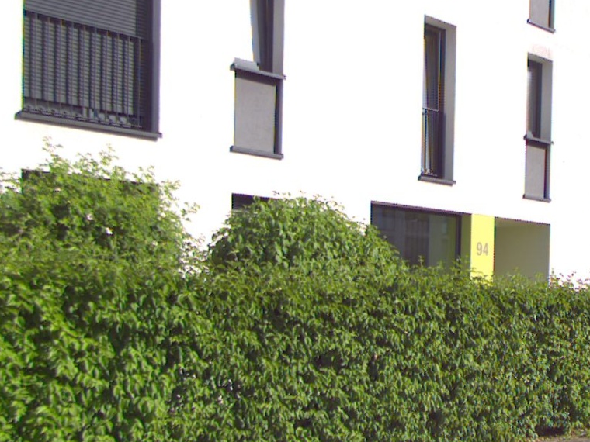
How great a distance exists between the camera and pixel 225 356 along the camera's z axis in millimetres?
5222

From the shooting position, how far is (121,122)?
9004mm

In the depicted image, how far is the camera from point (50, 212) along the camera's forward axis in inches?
226

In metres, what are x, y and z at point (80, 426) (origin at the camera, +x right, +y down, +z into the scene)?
(-1.28, 1.20, 4.70)

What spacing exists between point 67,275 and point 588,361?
521 centimetres

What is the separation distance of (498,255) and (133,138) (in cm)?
766

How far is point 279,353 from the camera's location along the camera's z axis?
556cm

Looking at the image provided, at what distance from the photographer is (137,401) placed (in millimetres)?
4820

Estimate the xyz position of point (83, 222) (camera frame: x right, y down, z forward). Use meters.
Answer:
(-1.51, 0.02, 5.81)

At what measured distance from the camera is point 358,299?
584 centimetres

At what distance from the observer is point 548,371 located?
286 inches

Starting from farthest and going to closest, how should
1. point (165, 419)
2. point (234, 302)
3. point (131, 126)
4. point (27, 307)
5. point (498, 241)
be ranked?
point (498, 241)
point (131, 126)
point (234, 302)
point (165, 419)
point (27, 307)

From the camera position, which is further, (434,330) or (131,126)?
(131,126)

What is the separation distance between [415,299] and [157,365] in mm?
2188

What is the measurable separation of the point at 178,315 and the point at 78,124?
4.17 m

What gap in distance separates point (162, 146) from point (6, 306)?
4859mm

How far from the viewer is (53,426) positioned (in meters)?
4.46

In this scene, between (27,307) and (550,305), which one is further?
(550,305)

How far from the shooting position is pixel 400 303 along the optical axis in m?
5.96

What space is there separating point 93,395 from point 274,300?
137 cm

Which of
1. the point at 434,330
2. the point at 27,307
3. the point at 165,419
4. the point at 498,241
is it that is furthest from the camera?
the point at 498,241

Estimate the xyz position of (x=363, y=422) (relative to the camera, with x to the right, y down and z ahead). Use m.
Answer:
(0.53, 1.51, 5.87)

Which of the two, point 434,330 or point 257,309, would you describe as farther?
point 434,330
